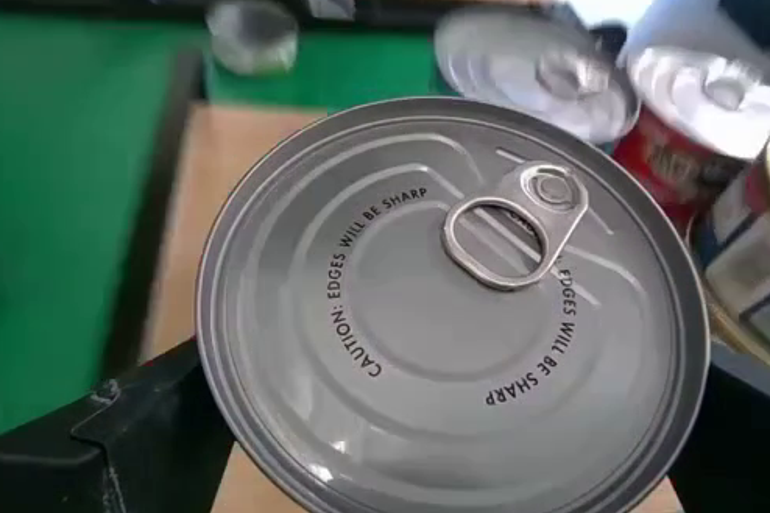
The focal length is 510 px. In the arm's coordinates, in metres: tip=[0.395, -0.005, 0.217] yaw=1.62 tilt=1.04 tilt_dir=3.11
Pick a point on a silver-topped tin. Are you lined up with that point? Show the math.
Silver-topped tin: pixel (448, 306)
Where the gripper would land if lowered vertically: (450, 347)
Offset right in the image ≈ -0.007 m
Offset up in the image ≈ -0.008 m, ignoring height (the point only appears above the landing spot because of the viewpoint)
Image right, in the arm's axes = (cos(yaw), sin(yaw)) = (cos(1.62), sin(1.62)) = (-0.049, 0.999)
Image up, in the arm's axes = (-sin(yaw), cos(yaw)) = (-0.999, -0.049)
Move = offset right × image right + offset up × image up = -0.007 × (-0.049, 0.999) + (-0.008) × (-0.999, -0.049) = (0.008, -0.007) m
New position = tip + move = (0.395, -0.005) + (0.008, -0.007) = (0.403, -0.012) m
Distance to move = √(0.008² + (-0.007)²) = 0.011 m
Lined up (within 0.02 m)? 0.011 < 0.02, so yes
